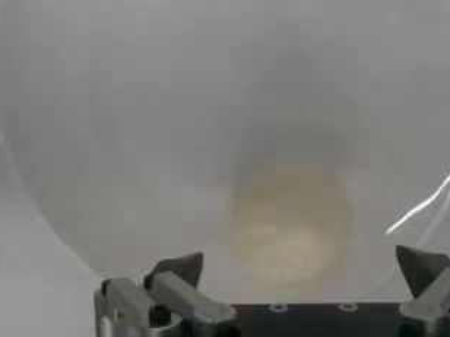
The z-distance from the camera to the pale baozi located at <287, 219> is thirty-three centimetres.
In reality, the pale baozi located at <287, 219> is eight centimetres wide.
